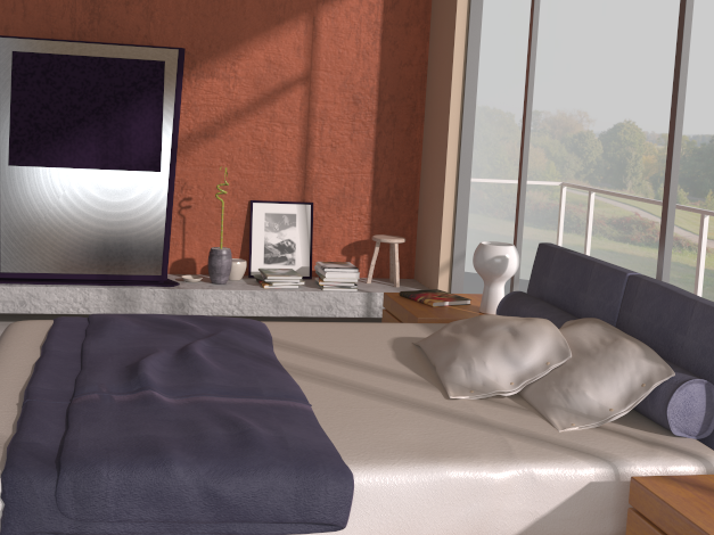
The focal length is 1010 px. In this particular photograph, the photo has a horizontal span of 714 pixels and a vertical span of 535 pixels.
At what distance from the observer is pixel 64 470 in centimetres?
255

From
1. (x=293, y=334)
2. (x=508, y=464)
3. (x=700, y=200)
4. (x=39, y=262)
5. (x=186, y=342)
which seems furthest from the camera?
(x=700, y=200)

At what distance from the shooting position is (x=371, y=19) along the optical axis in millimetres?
7221

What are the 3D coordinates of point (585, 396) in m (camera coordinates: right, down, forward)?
(0.73, 0.41, 3.27)

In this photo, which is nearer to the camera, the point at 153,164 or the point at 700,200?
the point at 153,164

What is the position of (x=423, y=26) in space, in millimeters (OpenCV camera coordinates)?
(485, -1764, 7314)

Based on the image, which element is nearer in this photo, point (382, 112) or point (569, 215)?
point (382, 112)

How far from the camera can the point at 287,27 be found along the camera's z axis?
7.09m

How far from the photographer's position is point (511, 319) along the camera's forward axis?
12.6 ft

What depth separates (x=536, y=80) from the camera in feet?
77.7

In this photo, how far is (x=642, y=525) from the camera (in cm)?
275

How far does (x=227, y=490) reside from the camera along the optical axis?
8.55ft

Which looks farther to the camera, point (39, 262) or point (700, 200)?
point (700, 200)

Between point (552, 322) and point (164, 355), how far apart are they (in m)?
1.51

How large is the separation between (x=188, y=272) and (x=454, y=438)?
4.48 metres

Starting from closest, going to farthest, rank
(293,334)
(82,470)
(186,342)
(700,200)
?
1. (82,470)
2. (186,342)
3. (293,334)
4. (700,200)

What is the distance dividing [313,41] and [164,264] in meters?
1.92

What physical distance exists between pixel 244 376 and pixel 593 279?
151 centimetres

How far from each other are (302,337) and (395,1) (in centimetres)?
381

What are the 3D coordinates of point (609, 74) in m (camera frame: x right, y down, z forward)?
(5.77, -4.41, 22.92)

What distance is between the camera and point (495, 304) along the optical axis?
4.90 meters

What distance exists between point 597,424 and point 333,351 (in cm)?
117

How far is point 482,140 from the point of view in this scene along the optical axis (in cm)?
2445
